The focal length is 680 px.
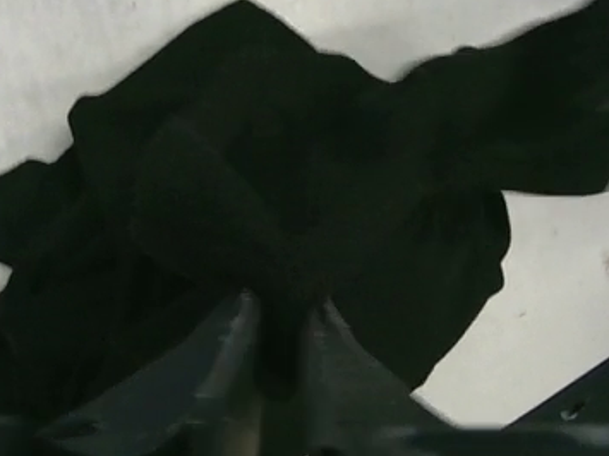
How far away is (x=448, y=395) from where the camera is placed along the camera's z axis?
1.222ft

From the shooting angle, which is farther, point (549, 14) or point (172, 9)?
point (549, 14)

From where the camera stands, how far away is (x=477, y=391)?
38.3 cm

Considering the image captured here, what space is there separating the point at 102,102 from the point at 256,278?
0.150 metres

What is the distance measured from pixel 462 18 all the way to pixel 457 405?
22.0cm

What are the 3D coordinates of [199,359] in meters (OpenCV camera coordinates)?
(-0.015, 0.019, 0.100)

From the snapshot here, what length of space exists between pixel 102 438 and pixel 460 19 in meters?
0.364

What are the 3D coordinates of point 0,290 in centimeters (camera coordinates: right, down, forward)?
(-11.5, 2.4, 25.5)

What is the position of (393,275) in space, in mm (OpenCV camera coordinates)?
(42, 22, 318)

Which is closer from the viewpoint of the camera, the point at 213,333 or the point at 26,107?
the point at 213,333

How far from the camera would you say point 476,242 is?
14.05 inches

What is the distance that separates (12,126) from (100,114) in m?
0.037

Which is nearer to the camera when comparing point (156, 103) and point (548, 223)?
point (156, 103)

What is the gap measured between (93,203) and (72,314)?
0.137 ft

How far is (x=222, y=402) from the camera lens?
0.290ft

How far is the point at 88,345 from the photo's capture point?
241 mm

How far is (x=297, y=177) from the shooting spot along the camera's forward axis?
0.841 ft

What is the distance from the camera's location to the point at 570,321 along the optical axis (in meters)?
0.424

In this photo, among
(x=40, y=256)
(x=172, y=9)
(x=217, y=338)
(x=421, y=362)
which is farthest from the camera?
(x=421, y=362)

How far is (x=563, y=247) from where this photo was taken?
423 millimetres

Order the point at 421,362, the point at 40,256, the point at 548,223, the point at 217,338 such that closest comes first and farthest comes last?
the point at 217,338
the point at 40,256
the point at 421,362
the point at 548,223

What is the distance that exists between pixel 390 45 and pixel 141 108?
152mm

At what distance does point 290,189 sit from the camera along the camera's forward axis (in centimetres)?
25.4
